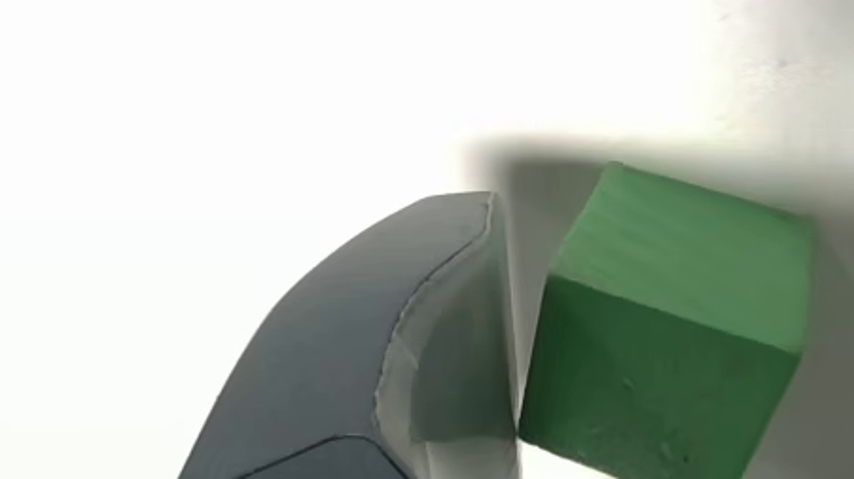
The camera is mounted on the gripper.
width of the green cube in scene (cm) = 4
